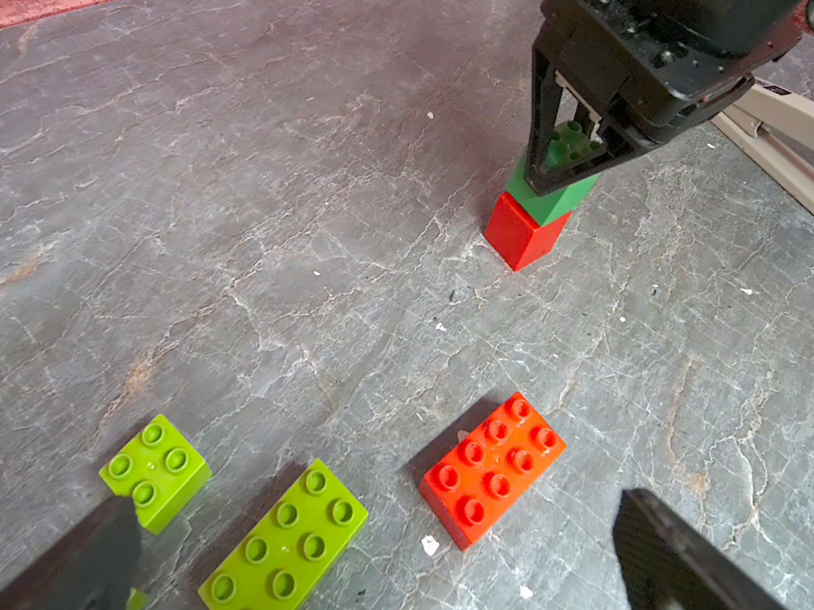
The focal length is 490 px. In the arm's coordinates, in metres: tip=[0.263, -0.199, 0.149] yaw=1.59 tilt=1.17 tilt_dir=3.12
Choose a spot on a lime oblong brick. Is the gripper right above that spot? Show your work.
Lime oblong brick: pixel (282, 560)
Spot straight below the gripper: (350, 602)
Error right in the picture ≈ -0.028 m
Error up in the picture ≈ 0.012 m
Picture right, in the arm's axes = (cos(yaw), sin(yaw)) = (cos(1.59), sin(1.59)) = (-0.019, 1.000)
Picture up, in the arm's axes = (-sin(yaw), cos(yaw)) = (-1.000, -0.019)
Move = error right × picture right + error up × picture up = -0.028 × (-0.019, 1.000) + 0.012 × (-1.000, -0.019) = (-0.011, -0.028) m
New position = tip + move = (0.263, -0.199) + (-0.011, -0.028) = (0.252, -0.227) m
Distance to move = √((-0.011)² + (-0.028)²) = 0.030 m
Lined up (within 0.02 m)? 0.030 ≥ 0.02, so no
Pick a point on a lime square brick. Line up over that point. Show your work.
Lime square brick: pixel (152, 469)
Spot straight below the gripper: (350, 602)
Error right in the picture ≈ -0.086 m
Error up in the picture ≈ 0.042 m
Picture right, in the arm's axes = (cos(yaw), sin(yaw)) = (cos(1.59), sin(1.59)) = (-0.019, 1.000)
Picture up, in the arm's axes = (-sin(yaw), cos(yaw)) = (-1.000, -0.019)
Move = error right × picture right + error up × picture up = -0.086 × (-0.019, 1.000) + 0.042 × (-1.000, -0.019) = (-0.040, -0.087) m
New position = tip + move = (0.263, -0.199) + (-0.040, -0.087) = (0.223, -0.286) m
Distance to move = √((-0.040)² + (-0.087)²) = 0.096 m
Lined up before the move (within 0.02 m)? 0.096 ≥ 0.02, so no
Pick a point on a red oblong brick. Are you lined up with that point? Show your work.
Red oblong brick: pixel (492, 469)
Spot straight below the gripper: (350, 602)
Error right in the picture ≈ 0.062 m
Error up in the picture ≈ 0.045 m
Picture right, in the arm's axes = (cos(yaw), sin(yaw)) = (cos(1.59), sin(1.59)) = (-0.019, 1.000)
Picture up, in the arm's axes = (-sin(yaw), cos(yaw)) = (-1.000, -0.019)
Move = error right × picture right + error up × picture up = 0.062 × (-0.019, 1.000) + 0.045 × (-1.000, -0.019) = (-0.046, 0.061) m
New position = tip + move = (0.263, -0.199) + (-0.046, 0.061) = (0.217, -0.138) m
Distance to move = √((-0.046)² + 0.061²) = 0.076 m
Lined up (within 0.02 m)? 0.076 ≥ 0.02, so no
